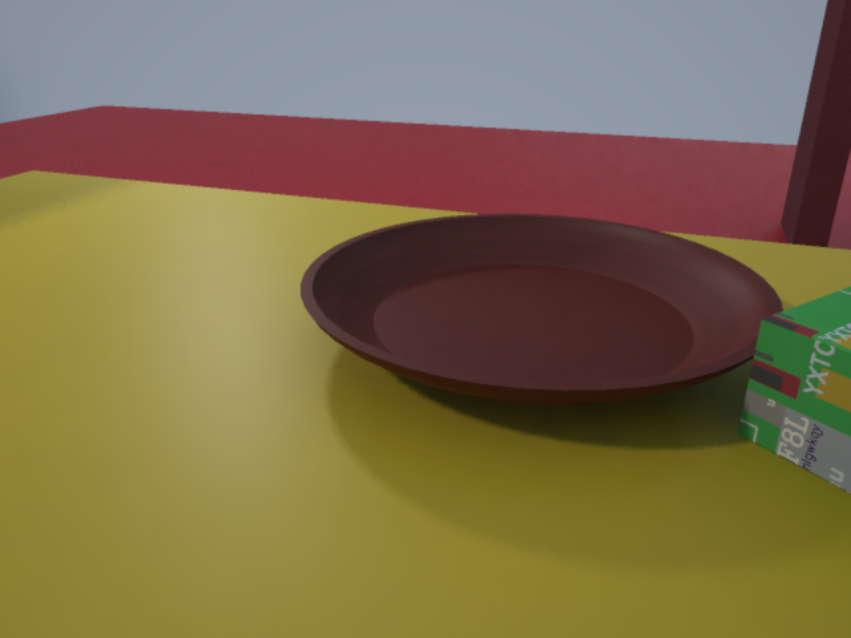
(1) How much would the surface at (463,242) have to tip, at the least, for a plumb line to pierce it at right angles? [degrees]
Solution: 35 degrees
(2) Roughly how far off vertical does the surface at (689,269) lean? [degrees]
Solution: 52 degrees
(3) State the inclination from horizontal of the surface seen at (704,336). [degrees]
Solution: 29 degrees
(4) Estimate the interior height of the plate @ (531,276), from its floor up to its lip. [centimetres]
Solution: 1.8 cm
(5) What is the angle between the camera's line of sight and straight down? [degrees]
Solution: 66 degrees
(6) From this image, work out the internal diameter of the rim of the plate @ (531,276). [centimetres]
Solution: 17.7 cm
